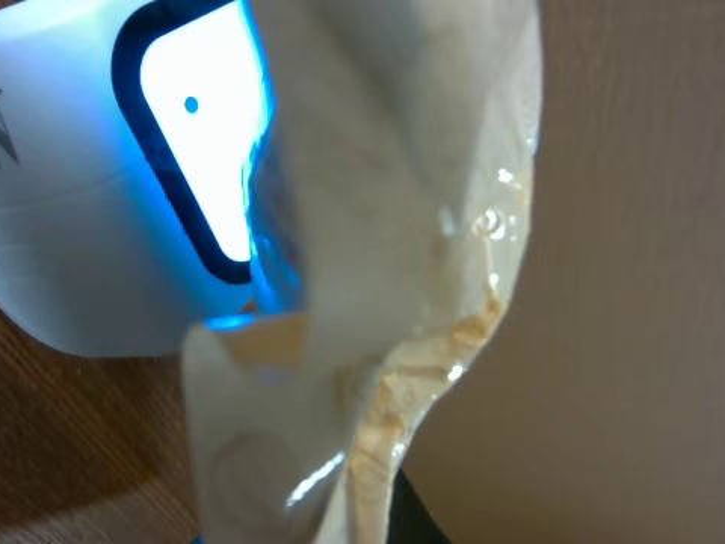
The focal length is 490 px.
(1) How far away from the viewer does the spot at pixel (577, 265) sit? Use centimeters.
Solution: About 27.6 cm.
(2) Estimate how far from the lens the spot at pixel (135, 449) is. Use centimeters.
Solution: About 19.0 cm.
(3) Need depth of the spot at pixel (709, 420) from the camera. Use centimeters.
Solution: About 32.2 cm.
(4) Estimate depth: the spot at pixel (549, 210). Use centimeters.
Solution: About 26.0 cm.
